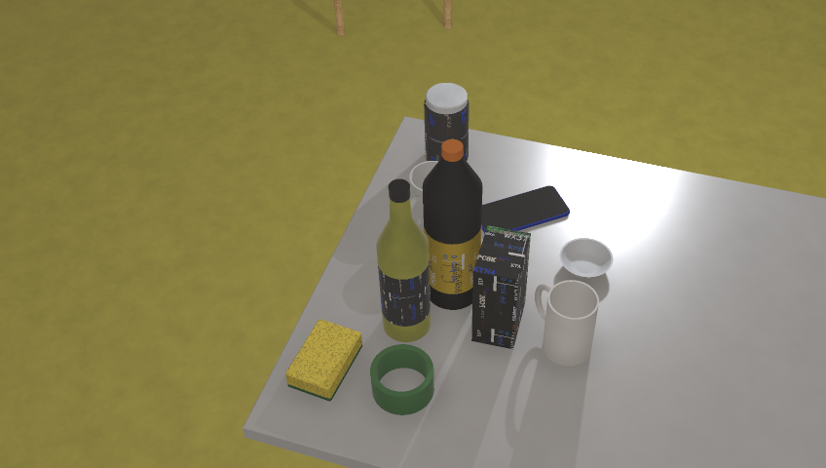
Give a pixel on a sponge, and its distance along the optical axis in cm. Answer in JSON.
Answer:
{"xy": [324, 360], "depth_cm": 149.8}

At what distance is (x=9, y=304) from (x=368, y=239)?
145.6 cm

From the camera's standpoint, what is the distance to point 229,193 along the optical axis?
2.999 m

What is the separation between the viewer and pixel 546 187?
1.773 metres

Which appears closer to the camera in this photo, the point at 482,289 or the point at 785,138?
the point at 482,289

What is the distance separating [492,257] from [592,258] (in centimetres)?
27.7

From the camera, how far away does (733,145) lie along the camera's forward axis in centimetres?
307.6

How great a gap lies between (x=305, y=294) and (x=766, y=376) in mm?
1475

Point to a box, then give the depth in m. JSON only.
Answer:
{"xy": [500, 287], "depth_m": 1.443}

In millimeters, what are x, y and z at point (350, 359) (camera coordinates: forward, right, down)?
(1515, -95, 190)

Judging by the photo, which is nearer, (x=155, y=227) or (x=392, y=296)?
(x=392, y=296)

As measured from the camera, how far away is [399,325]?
1.529m

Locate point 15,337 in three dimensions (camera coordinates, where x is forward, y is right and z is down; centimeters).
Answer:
(264.7, -105.5, 27.5)

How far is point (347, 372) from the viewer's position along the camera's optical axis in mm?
1520

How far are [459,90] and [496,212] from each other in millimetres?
223

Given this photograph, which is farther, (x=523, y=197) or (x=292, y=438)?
(x=523, y=197)

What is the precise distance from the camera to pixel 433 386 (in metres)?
1.485

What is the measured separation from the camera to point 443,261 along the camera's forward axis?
4.982 ft

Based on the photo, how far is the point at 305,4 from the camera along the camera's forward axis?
144.55 inches
